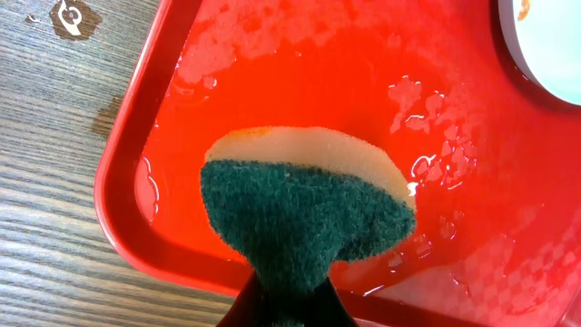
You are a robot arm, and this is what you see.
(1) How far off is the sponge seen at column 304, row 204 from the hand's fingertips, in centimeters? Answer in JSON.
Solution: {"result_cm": 3.7}
